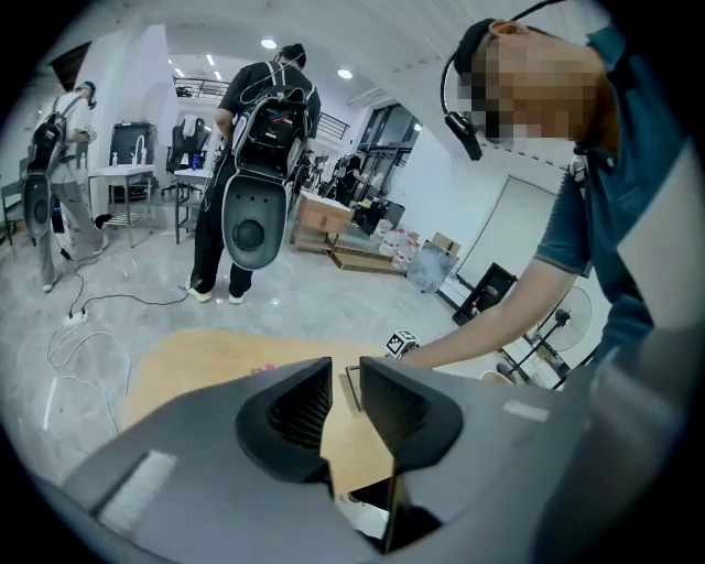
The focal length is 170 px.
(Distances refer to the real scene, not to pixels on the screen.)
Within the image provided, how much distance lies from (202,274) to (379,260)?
2568mm

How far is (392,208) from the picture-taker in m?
3.25

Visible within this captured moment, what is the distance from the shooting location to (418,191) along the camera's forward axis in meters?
3.42

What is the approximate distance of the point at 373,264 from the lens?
8.831 ft

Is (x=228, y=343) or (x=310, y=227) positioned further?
(x=310, y=227)

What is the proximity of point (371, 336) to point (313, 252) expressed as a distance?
1547mm

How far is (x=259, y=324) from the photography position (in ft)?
3.58

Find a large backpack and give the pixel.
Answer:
[250, 144]

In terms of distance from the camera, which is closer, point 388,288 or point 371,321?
point 371,321

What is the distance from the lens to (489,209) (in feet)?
7.53

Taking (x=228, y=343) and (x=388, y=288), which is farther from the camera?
(x=388, y=288)

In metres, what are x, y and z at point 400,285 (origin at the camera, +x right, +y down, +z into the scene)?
(0.831, 0.089, 2.653)

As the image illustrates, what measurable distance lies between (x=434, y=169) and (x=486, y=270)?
242.9 centimetres

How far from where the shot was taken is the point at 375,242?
10.754 ft

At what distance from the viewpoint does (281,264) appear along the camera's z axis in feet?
6.03

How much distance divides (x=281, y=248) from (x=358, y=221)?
8.026 feet

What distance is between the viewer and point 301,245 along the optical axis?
2.17 metres

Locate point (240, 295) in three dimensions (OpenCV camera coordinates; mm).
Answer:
(-840, 118, 1143)
